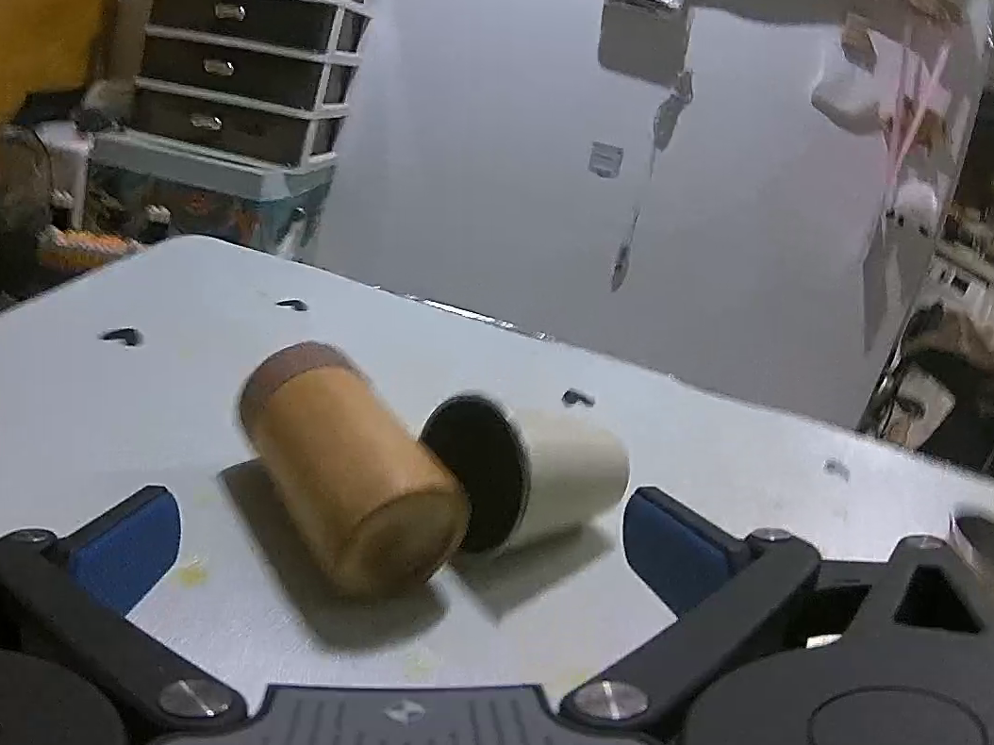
Give me the depth of the wooden cup at (381, 516). I need it in centimeters. Tell me briefly.
The wooden cup at (381, 516) lies at roughly 27.9 cm from the camera.
Work out how long the wooden cup at (381, 516) is. I need it in centimeters. Tell me briefly.
The length of the wooden cup at (381, 516) is about 13.2 cm.
Would you mind estimating how wide the wooden cup at (381, 516) is? I need it in centimeters. Tell me briefly.
The breadth of the wooden cup at (381, 516) is about 6.5 cm.
